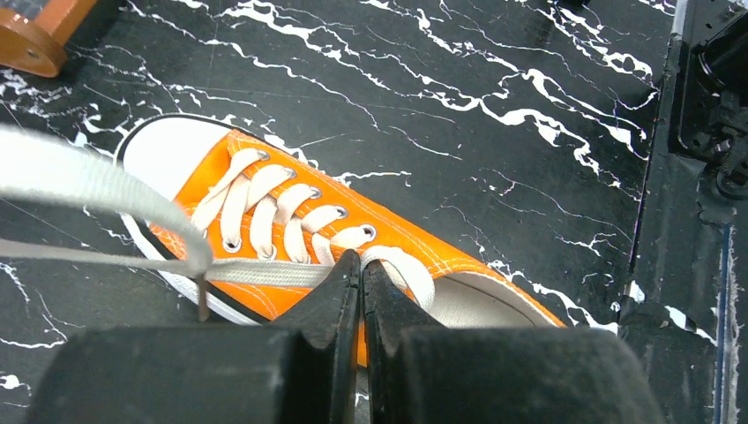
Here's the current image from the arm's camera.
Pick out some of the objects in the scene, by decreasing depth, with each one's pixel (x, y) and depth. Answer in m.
1. brown wooden object: [36, 46]; 0.210 m
2. orange canvas sneaker: [249, 198]; 0.178 m

